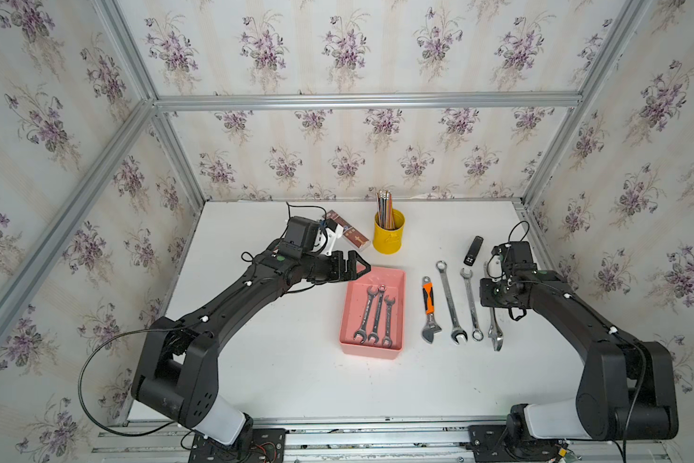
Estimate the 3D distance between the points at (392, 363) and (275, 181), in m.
0.713
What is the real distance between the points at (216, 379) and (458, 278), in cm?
76.1
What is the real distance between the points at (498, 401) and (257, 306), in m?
0.627
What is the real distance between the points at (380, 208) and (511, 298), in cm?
45.3
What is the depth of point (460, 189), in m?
1.256
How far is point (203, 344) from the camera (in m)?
0.435
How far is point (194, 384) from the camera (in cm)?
42.9
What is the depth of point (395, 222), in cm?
107.5
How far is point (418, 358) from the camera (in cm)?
88.3
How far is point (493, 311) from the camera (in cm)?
86.3
